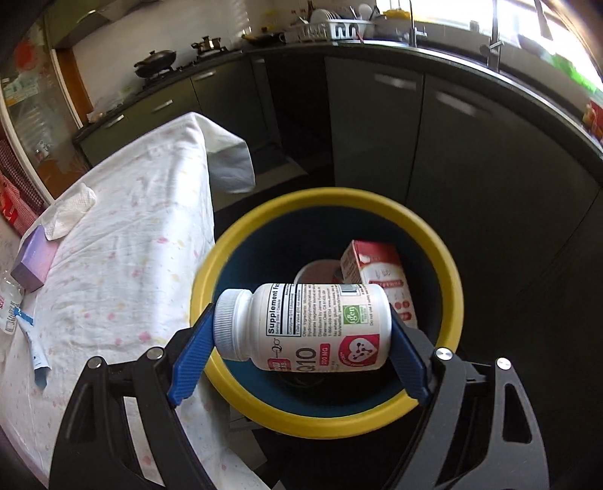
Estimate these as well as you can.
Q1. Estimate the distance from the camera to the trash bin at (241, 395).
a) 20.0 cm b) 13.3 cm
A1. b

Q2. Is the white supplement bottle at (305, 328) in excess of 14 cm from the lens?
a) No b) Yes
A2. a

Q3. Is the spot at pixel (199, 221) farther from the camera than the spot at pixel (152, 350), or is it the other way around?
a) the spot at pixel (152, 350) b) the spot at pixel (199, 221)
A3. b

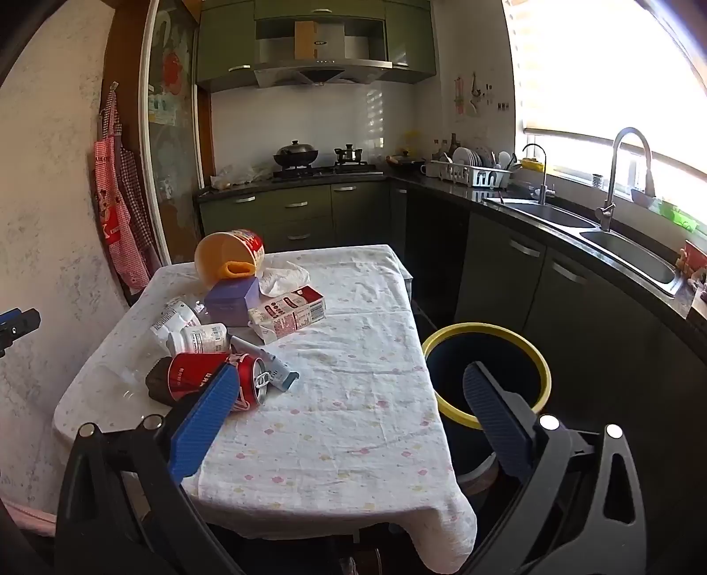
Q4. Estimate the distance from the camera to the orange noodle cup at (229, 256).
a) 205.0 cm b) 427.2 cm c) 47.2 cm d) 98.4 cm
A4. c

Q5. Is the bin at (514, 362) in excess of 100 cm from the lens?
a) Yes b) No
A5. b

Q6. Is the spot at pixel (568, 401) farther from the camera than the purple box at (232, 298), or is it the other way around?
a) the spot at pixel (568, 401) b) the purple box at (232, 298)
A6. a

